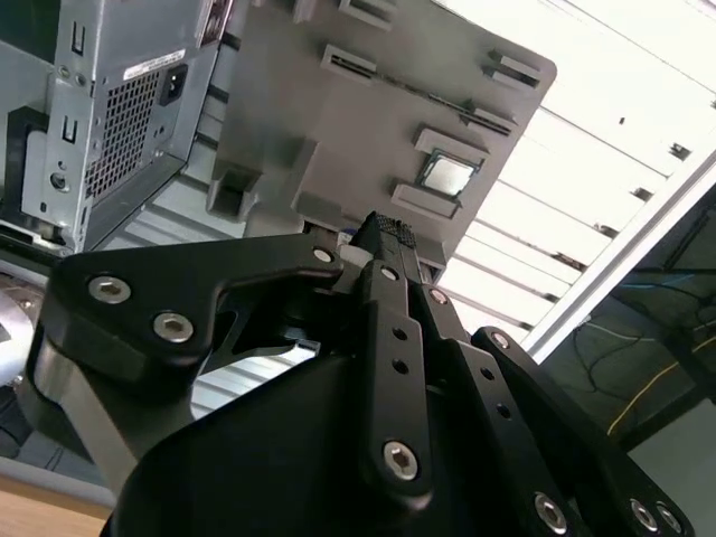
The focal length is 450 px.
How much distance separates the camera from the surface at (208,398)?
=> ~51.7 centimeters
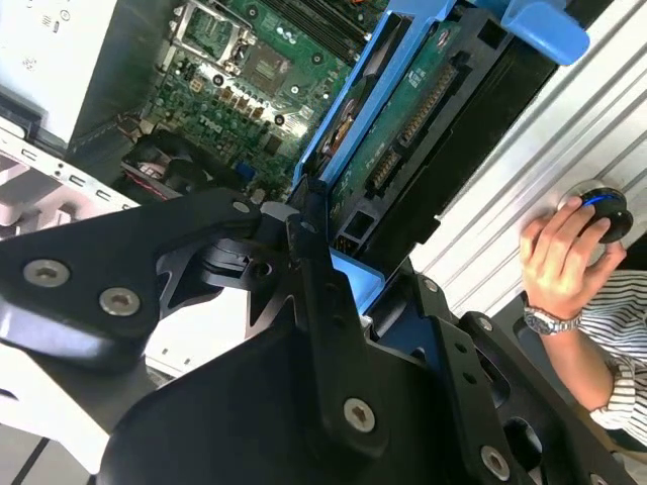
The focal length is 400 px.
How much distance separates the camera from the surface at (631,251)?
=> ~76.1 centimeters
